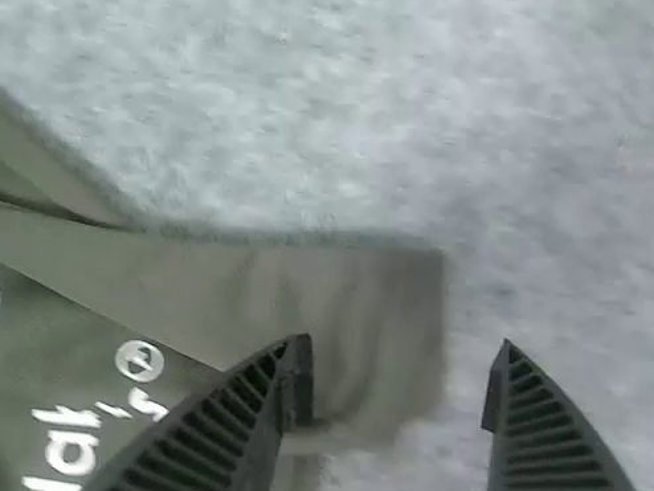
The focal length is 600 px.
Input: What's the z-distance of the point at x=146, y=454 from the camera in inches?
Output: Around 3.6 inches.
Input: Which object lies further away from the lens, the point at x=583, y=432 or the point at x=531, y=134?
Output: Farther: the point at x=531, y=134
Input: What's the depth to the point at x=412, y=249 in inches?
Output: Estimated at 7.9 inches.
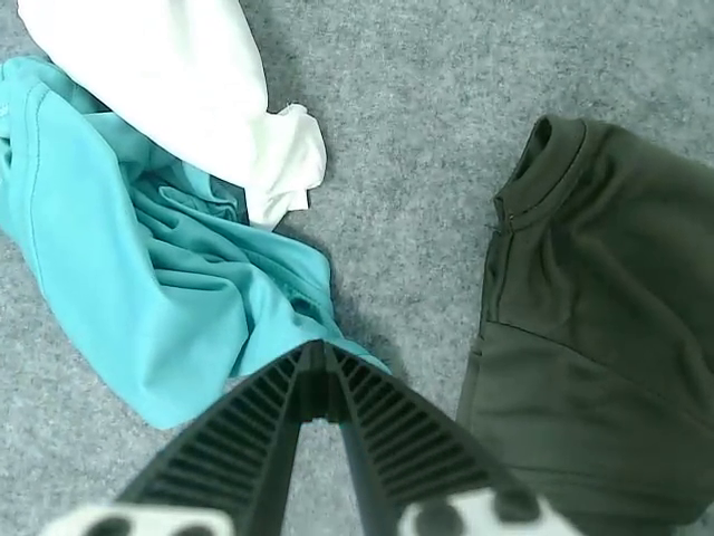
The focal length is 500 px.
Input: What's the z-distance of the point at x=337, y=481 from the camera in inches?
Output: Around 10.8 inches.
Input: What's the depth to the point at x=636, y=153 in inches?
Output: Estimated at 10.4 inches.
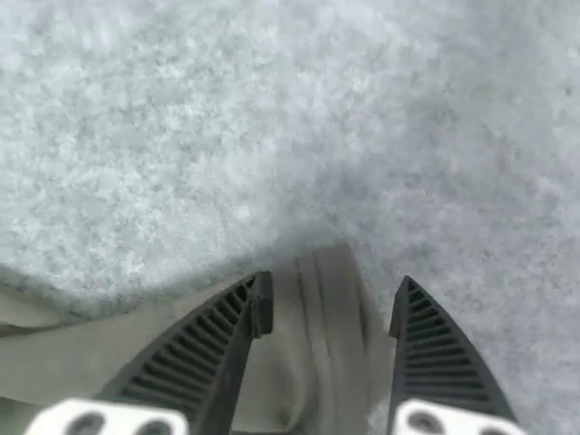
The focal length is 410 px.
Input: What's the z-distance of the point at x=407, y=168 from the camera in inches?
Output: Around 5.7 inches.
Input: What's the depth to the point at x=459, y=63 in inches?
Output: Estimated at 5.6 inches.
